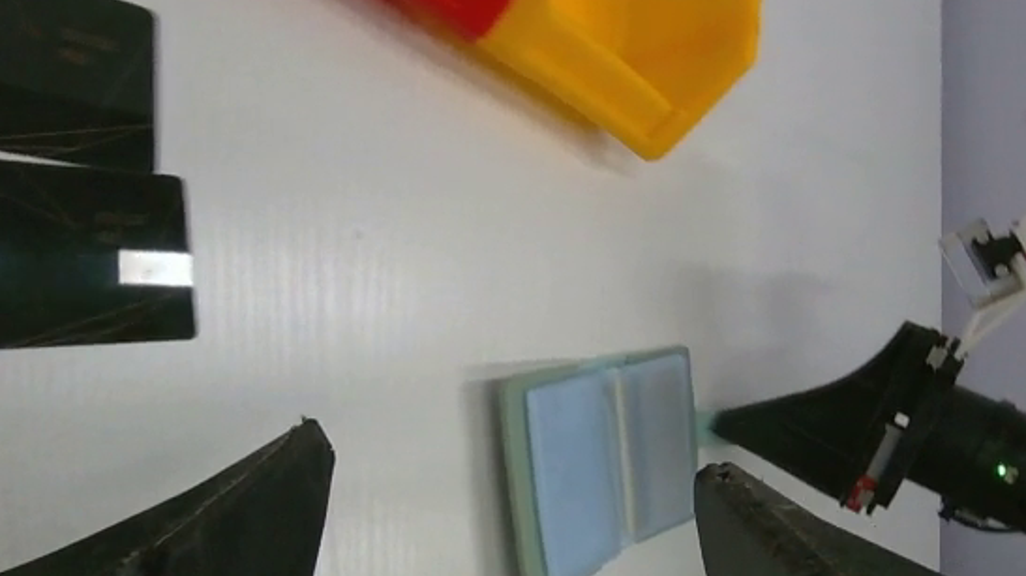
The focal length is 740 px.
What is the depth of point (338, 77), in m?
0.28
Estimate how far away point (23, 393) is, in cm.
21.1
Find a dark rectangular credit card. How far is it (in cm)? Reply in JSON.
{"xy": [55, 256], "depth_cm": 21.6}
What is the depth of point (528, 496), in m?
0.33
